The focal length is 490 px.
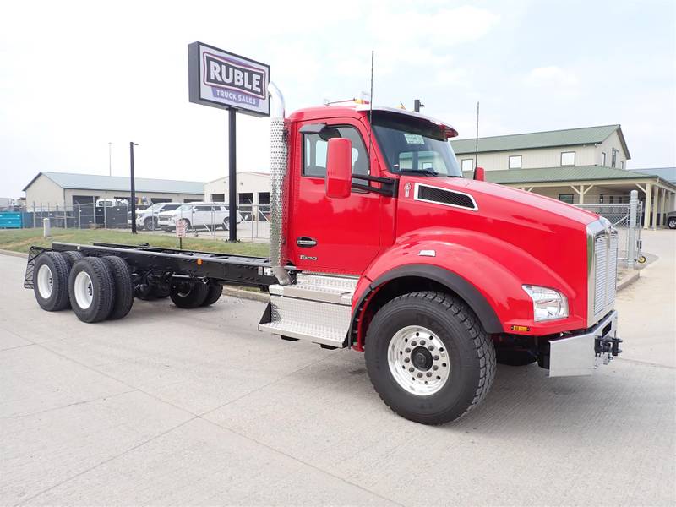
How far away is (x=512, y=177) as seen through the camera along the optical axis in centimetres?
3675

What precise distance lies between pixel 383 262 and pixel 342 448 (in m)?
1.52

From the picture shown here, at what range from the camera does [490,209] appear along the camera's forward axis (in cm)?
389

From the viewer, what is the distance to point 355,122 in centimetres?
457

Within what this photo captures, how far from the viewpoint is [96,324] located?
7172 millimetres

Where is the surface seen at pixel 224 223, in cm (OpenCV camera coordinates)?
(-660, -174, 2859)

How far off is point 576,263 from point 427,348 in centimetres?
128

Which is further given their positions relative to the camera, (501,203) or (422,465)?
(501,203)

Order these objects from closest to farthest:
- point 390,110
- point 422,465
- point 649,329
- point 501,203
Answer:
point 422,465 → point 501,203 → point 390,110 → point 649,329

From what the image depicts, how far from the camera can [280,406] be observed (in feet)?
13.9

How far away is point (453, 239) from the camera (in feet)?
13.0

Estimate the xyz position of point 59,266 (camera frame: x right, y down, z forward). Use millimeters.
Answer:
(-4408, 207, 7793)

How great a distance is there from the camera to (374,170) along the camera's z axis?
445 cm

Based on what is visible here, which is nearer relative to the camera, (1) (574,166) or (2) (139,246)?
(2) (139,246)

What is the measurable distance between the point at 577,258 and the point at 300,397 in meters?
2.59

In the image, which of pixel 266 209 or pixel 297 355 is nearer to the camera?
pixel 297 355

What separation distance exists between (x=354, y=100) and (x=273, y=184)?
3.81ft

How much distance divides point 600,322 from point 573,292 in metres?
0.63

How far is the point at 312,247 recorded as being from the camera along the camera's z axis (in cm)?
493

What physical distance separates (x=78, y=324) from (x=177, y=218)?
20.5m

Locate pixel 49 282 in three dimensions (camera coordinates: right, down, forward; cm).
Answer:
(-477, 48, 813)

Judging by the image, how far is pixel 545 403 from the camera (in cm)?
442

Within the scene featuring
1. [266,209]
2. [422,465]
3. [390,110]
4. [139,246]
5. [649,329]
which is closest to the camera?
[422,465]
